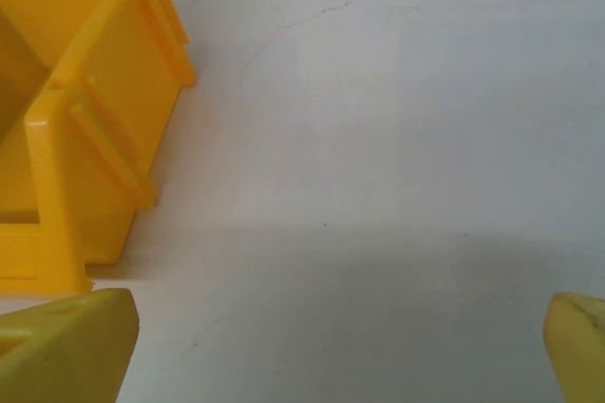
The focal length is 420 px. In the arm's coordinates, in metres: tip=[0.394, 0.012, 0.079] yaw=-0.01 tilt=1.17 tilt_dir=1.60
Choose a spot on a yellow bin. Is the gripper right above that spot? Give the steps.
Yellow bin: pixel (95, 121)
Going straight down, the gripper lands at: (358, 381)
Offset right in the picture ≈ -0.094 m
Offset up in the picture ≈ 0.076 m
Picture right, in the arm's axes = (cos(yaw), sin(yaw)) = (cos(-0.01), sin(-0.01)) = (1.000, -0.010)
Picture up, in the arm's axes = (-sin(yaw), cos(yaw)) = (0.010, 1.000)
Move = offset right · picture right + offset up · picture up = -0.094 · (1.000, -0.010) + 0.076 · (0.010, 1.000) = (-0.093, 0.077) m
Target = tip + move = (0.394, 0.012) + (-0.093, 0.077) = (0.301, 0.089) m
Length of the move = √((-0.093)² + 0.077²) = 0.121 m
Lined up (within 0.02 m)? 0.121 ≥ 0.02, so no
